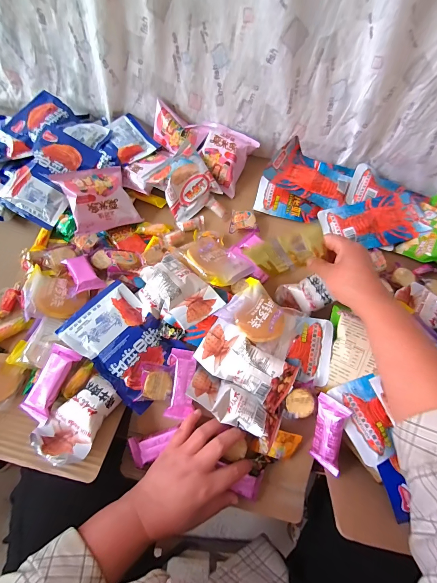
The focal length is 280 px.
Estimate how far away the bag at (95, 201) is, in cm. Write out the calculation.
Endpoints: (49, 176), (142, 220)
True size ≈ 18.3 cm
Size in pixels = √((142 − 49)² + (220 − 176)²) = 103 px
Distance from the camera = focal length × true size ÷ size in pixels = 280 × 18.3 ÷ 103 = 49.7 cm
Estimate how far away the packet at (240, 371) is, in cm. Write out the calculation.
Endpoints: (204, 337), (288, 393)
True size ≈ 14.3 cm
Size in pixels = √((288 − 204)² + (393 − 337)²) = 101 px
Distance from the camera = focal length × true size ÷ size in pixels = 280 × 14.3 ÷ 101 = 39.6 cm
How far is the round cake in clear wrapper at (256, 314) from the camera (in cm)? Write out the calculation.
Endpoints: (218, 310), (284, 359)
True size ≈ 11.9 cm
Size in pixels = √((284 − 218)² + (359 − 310)²) = 82 px
Distance from the camera = focal length × true size ÷ size in pixels = 280 × 11.9 ÷ 82 = 40.6 cm
